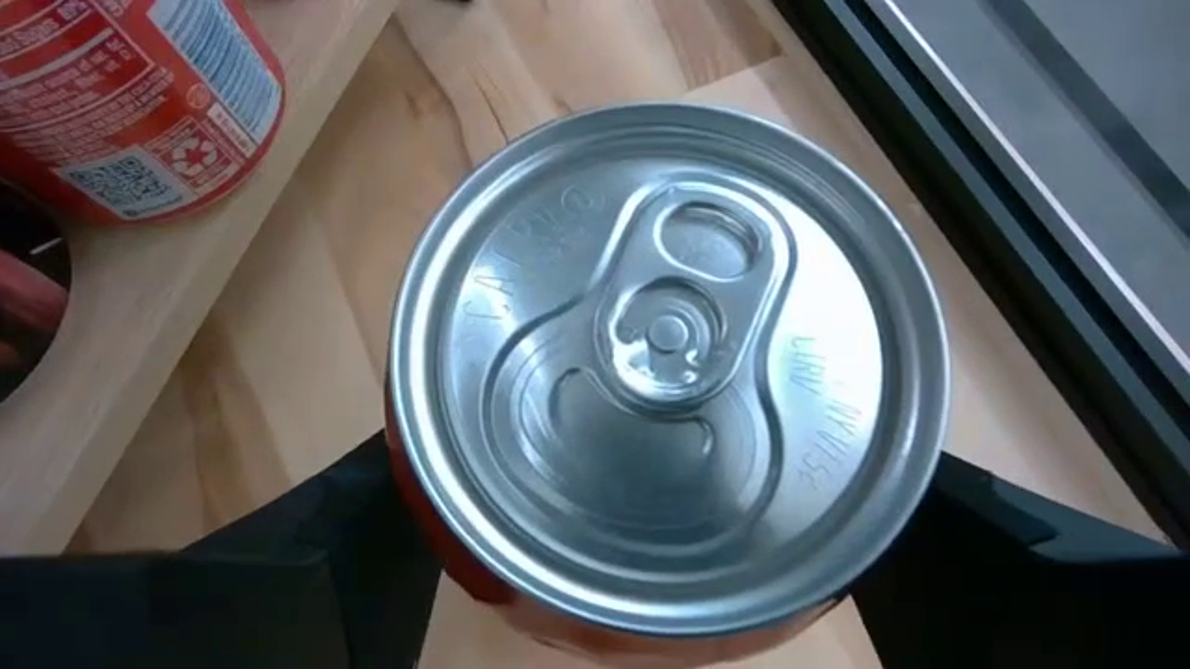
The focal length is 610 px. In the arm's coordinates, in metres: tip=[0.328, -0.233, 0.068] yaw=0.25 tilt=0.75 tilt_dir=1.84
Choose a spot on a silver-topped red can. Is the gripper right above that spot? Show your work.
Silver-topped red can: pixel (672, 378)
Spot straight below the gripper: (648, 432)
Offset right in the picture ≈ -0.001 m
Offset up in the picture ≈ -0.006 m (as if seen from straight overhead; perspective puts the point's pixel above the landing spot)
Picture right, in the arm's axes = (cos(yaw), sin(yaw)) = (cos(0.25), sin(0.25)) = (0.969, 0.247)
Picture up, in the arm's axes = (-sin(yaw), cos(yaw)) = (-0.247, 0.969)
Move = offset right × picture right + offset up × picture up = -0.001 × (0.969, 0.247) + (-0.006) × (-0.247, 0.969) = (0.001, -0.006) m
Goal = tip + move = (0.328, -0.233) + (0.001, -0.006) = (0.329, -0.239) m
Length of the move = √(0.001² + (-0.006)²) = 0.006 m
Lined up (within 0.02 m)? 0.006 < 0.02, so yes
